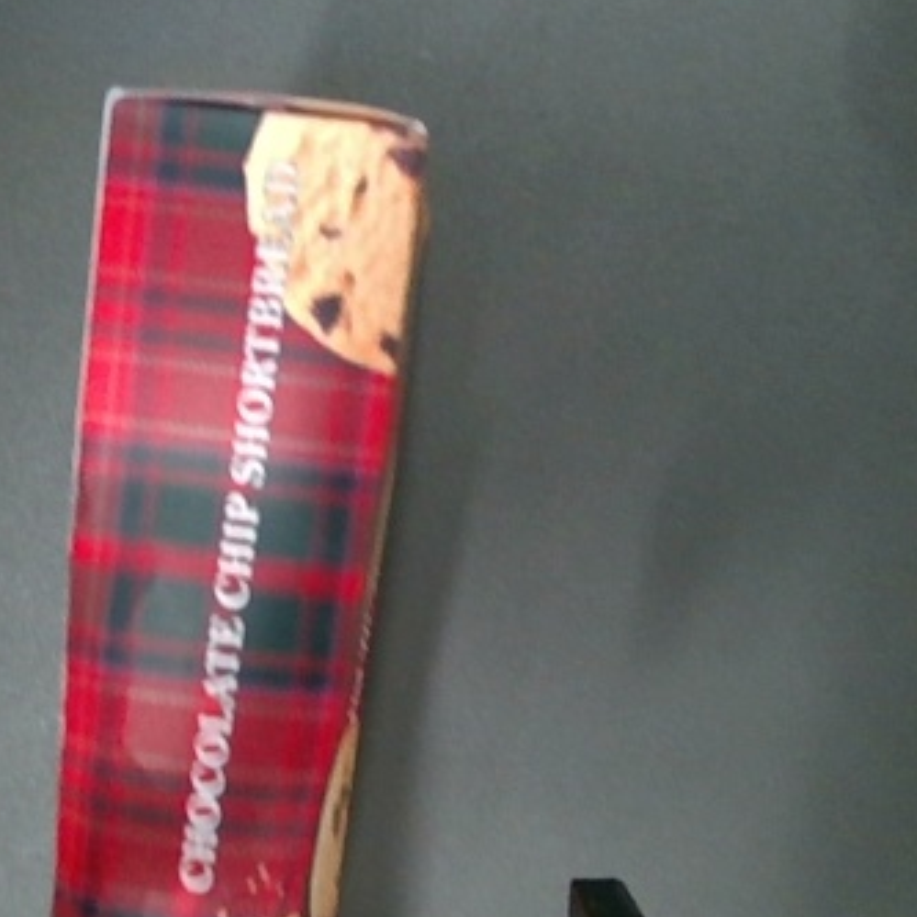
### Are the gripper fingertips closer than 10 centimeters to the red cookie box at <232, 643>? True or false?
True

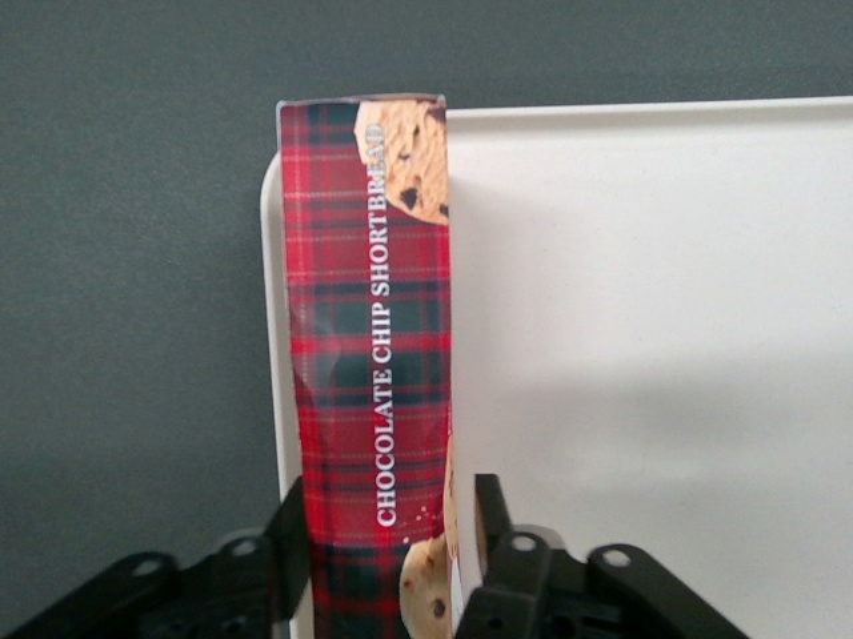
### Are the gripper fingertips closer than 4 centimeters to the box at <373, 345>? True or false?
False

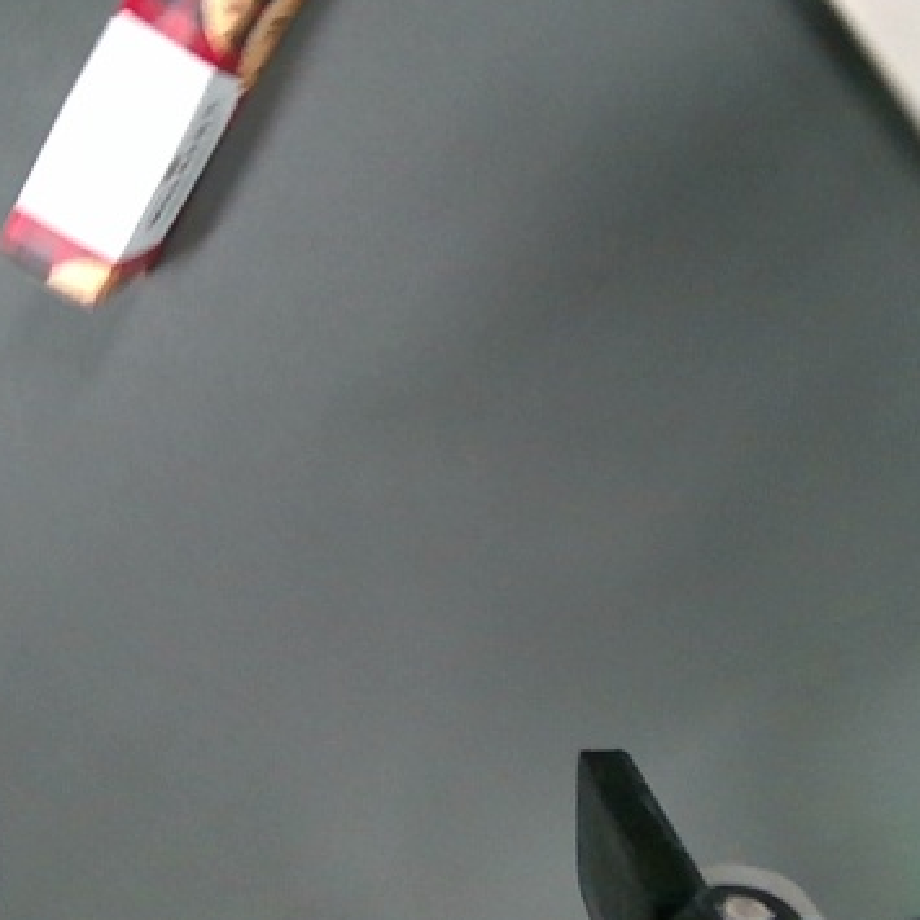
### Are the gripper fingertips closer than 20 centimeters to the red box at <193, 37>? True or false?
False

